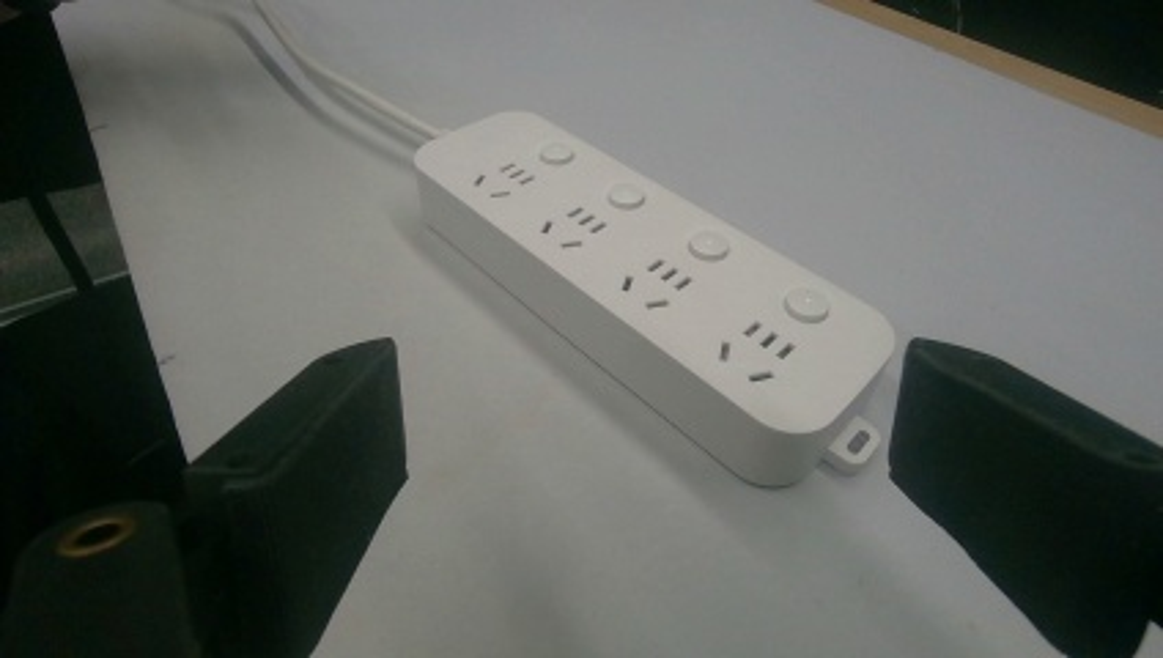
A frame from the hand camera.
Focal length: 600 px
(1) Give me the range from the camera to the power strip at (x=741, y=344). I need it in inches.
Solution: roughly 7.4in
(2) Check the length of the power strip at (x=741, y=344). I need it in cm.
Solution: roughly 20.1cm
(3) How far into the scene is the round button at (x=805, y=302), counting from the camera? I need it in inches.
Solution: roughly 7.8in
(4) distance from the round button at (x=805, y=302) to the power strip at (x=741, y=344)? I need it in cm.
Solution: roughly 3.0cm
